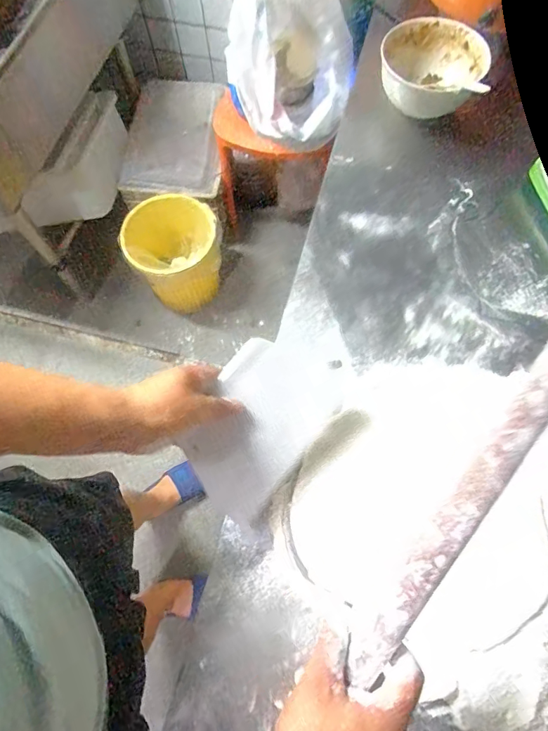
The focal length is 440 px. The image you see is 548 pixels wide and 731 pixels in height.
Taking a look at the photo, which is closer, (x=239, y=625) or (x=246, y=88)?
(x=239, y=625)

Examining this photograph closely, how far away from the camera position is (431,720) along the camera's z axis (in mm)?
440

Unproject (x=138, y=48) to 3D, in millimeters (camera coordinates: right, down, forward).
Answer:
(-429, -999, 1389)

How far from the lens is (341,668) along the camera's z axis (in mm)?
326

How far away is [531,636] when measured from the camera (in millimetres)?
455

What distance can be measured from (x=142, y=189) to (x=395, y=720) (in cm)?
143.0

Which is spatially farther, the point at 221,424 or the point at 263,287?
the point at 263,287

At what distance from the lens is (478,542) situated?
0.497 meters

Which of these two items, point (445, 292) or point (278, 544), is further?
point (445, 292)

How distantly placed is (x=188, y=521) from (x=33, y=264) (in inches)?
40.35

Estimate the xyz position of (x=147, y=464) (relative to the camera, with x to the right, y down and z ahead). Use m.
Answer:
(-0.389, 0.305, 1.351)

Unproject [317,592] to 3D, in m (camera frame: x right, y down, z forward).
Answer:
(0.047, 0.245, 0.476)

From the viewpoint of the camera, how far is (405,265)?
0.620 metres

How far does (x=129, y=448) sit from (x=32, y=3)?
1036mm

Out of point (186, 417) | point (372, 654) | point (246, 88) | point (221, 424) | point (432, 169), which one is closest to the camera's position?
point (372, 654)

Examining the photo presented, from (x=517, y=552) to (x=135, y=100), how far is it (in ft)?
4.823

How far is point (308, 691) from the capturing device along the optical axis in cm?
31.1

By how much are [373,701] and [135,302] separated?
1.417 metres

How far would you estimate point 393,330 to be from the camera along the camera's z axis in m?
0.584

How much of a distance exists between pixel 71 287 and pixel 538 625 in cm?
155.3

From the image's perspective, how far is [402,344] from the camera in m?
0.576

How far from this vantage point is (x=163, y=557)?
1.222 meters

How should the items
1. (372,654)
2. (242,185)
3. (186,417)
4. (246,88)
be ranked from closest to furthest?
(372,654) < (186,417) < (246,88) < (242,185)
